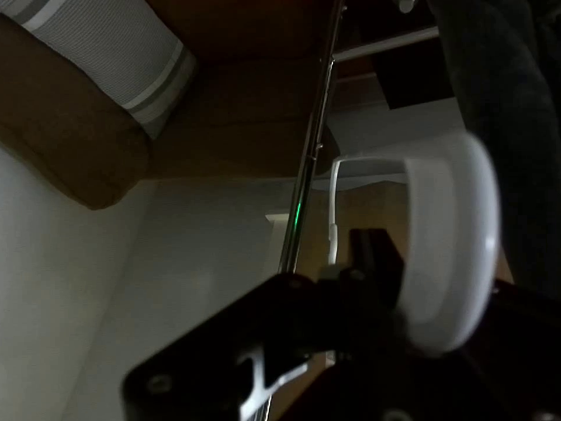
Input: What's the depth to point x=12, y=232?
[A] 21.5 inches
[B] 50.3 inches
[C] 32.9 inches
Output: [B] 50.3 inches
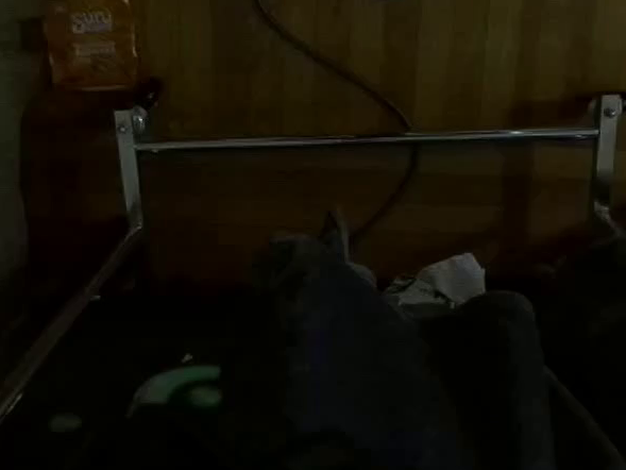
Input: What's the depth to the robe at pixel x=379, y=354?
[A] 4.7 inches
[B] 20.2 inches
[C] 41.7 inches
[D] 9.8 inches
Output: [B] 20.2 inches
